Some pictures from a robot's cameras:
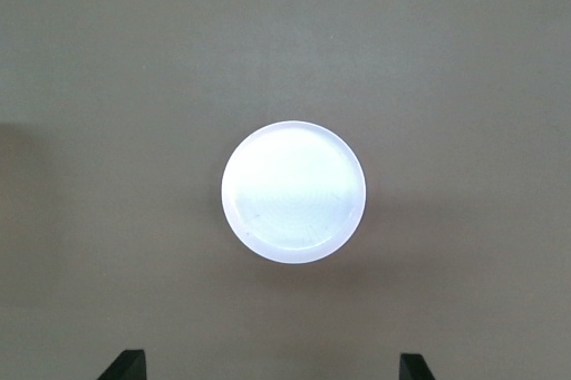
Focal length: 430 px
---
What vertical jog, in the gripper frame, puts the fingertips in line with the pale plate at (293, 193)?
up by 3.0 centimeters
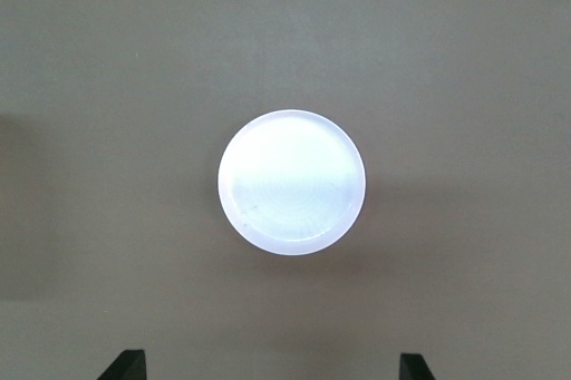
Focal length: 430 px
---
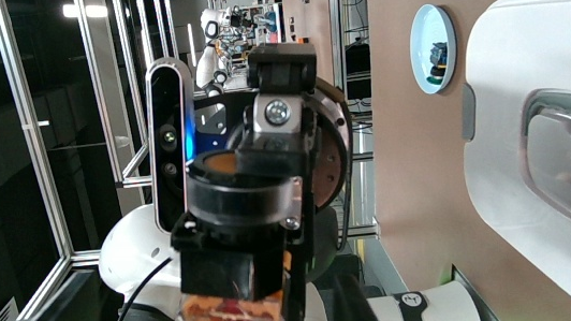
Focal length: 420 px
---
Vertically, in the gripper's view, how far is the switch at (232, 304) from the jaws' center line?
down by 3.1 centimeters
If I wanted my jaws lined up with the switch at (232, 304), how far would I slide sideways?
right by 0.4 centimeters
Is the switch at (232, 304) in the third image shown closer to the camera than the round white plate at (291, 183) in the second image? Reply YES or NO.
YES
